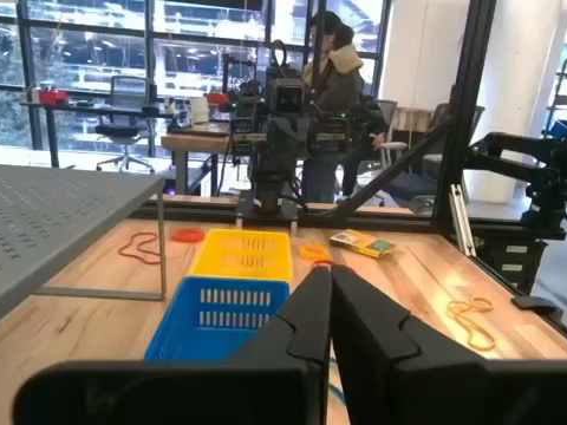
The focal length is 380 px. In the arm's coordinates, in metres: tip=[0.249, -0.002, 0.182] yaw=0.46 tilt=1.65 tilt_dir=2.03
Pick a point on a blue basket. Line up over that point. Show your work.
Blue basket: pixel (220, 311)
Going straight down, the gripper lands: below the picture
Offset right in the picture ≈ -0.082 m
Offset up in the picture ≈ 0.272 m
Picture right, in the arm's axes = (cos(yaw), sin(yaw)) = (cos(0.46), sin(0.46)) = (0.896, 0.444)
Picture up, in the arm's axes = (-sin(yaw), cos(yaw)) = (-0.444, 0.896)
Move = offset right × picture right + offset up × picture up = -0.082 × (0.896, 0.444) + 0.272 × (-0.444, 0.896) = (-0.194, 0.207) m
New position = tip + move = (0.249, -0.002) + (-0.194, 0.207) = (0.055, 0.205) m
Distance to move = √((-0.194)² + 0.207²) = 0.284 m
Lined up before moving (within 0.02 m)? 0.284 ≥ 0.02, so no
